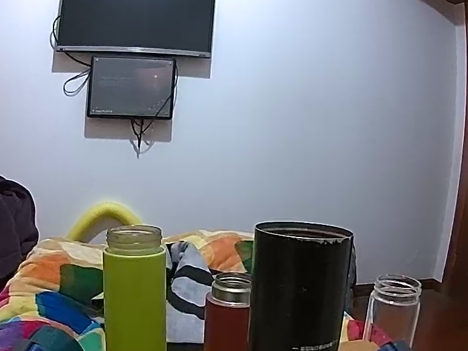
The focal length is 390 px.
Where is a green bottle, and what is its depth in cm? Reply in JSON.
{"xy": [133, 258], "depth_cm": 35.0}
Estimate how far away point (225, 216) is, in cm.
203.4
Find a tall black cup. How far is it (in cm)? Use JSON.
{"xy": [299, 261], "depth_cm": 21.7}
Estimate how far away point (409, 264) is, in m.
2.405
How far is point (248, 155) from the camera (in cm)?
197.7
